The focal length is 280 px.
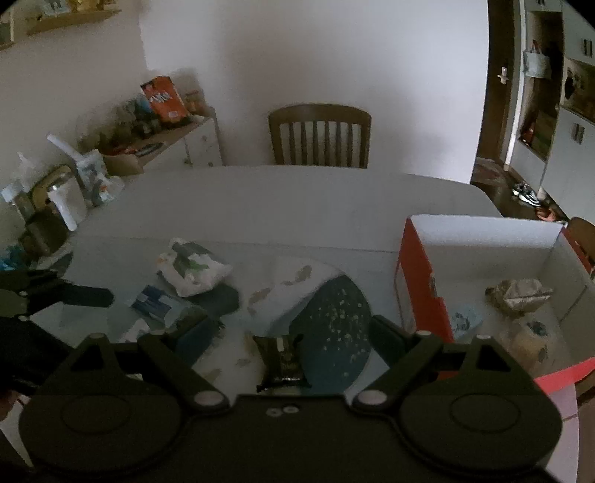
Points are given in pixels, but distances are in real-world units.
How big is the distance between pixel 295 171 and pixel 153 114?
2.861 feet

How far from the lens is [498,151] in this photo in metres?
2.29

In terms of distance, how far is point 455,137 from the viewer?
105.5 cm

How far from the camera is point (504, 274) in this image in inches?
13.34

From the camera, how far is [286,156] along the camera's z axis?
1.27 meters

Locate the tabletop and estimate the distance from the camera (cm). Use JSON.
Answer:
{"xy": [298, 201], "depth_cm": 54.6}

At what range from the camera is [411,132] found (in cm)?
110.0

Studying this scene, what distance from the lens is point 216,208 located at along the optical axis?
21.76 inches

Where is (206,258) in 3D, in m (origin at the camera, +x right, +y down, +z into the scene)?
(-0.119, 0.004, 0.379)

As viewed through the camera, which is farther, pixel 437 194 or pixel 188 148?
pixel 188 148

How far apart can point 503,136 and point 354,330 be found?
10.373ft

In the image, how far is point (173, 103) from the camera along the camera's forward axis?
0.99 meters

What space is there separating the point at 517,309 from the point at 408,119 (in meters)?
1.08

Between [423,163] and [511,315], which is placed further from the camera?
[423,163]

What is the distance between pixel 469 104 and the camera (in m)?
0.93

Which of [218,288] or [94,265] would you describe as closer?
[218,288]

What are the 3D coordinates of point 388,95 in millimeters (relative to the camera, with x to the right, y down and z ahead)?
(423, -695, 1014)

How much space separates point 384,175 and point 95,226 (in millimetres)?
716
